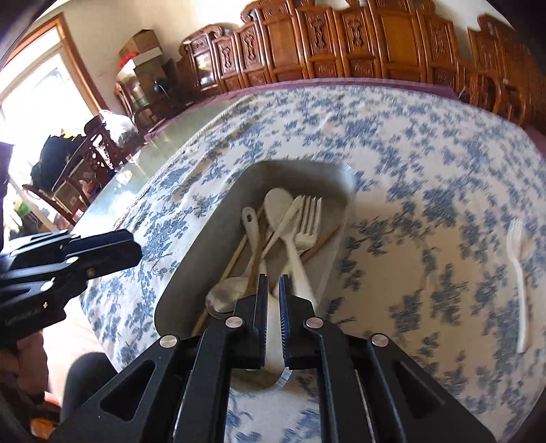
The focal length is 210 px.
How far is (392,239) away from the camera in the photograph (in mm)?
186

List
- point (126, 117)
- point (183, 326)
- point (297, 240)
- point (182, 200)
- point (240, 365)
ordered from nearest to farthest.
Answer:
point (240, 365) < point (183, 326) < point (297, 240) < point (182, 200) < point (126, 117)

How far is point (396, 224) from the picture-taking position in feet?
0.635

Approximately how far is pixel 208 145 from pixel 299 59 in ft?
3.417

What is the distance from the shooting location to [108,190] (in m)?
0.555

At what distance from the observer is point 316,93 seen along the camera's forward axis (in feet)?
1.618

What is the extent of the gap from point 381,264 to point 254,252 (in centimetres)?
12.7

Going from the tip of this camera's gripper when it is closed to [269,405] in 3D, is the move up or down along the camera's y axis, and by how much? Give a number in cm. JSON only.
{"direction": "down", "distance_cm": 10.5}

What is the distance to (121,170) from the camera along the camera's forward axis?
0.621m

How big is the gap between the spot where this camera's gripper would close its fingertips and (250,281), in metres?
0.071

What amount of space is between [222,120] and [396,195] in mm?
510

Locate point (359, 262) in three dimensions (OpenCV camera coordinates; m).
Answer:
(0.082, 0.031, 0.183)

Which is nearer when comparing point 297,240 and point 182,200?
point 297,240

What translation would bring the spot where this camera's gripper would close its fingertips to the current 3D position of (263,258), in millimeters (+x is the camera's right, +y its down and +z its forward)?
(-10, -7, 82)

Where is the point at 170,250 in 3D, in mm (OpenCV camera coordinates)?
(-140, 29, 267)

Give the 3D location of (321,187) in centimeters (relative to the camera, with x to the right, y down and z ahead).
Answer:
(5.5, -4.7, 22.3)

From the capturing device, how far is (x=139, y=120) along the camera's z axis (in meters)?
1.273

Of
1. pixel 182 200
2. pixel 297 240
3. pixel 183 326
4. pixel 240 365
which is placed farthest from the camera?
pixel 182 200

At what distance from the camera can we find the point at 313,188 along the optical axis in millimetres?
231

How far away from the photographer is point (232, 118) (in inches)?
20.46

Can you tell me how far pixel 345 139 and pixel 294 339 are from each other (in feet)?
1.044

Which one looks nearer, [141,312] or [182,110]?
[141,312]

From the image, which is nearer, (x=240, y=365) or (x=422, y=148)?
(x=240, y=365)

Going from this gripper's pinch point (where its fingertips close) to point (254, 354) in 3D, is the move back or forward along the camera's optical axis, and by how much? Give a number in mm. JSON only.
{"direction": "back", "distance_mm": 63}

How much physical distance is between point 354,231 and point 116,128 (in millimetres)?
2045

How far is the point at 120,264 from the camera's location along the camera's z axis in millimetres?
107

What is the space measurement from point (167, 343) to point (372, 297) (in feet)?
0.523
